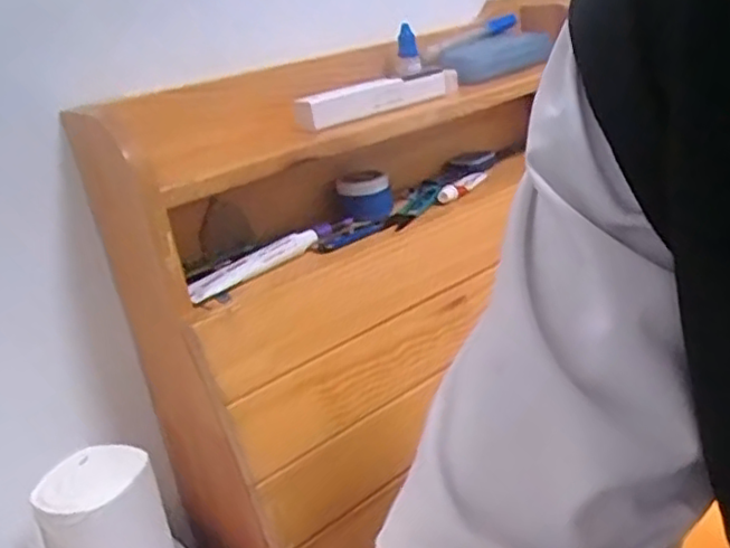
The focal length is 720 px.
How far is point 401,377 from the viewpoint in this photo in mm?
600

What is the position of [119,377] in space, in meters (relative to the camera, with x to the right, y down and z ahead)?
(-0.221, 0.093, 0.669)

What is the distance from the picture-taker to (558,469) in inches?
10.94

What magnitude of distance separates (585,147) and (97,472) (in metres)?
0.425

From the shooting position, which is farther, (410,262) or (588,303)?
(410,262)

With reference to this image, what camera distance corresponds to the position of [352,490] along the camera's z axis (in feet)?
1.881

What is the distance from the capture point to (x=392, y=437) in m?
0.597

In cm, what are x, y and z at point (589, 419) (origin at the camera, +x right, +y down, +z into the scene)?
(8.7, 5.7, 27.5)

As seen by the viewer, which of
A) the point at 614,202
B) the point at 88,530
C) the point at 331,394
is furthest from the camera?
the point at 331,394

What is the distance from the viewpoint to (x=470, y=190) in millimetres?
711

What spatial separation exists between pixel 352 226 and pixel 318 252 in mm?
59

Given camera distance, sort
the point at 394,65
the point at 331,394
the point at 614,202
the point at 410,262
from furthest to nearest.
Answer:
the point at 394,65
the point at 410,262
the point at 331,394
the point at 614,202

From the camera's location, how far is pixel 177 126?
22.69 inches

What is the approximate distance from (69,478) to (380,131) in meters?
0.370

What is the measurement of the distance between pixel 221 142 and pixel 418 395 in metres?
0.271

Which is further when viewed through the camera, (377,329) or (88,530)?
(377,329)

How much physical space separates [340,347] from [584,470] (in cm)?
31.5

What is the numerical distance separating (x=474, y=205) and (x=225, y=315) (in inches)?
10.75

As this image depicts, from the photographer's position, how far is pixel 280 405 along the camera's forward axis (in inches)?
21.16

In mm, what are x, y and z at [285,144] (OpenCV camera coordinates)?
(-74, -121, 686)

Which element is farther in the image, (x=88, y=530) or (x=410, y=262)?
(x=410, y=262)

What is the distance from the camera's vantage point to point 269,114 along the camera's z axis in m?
0.663

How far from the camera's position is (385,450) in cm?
59.1
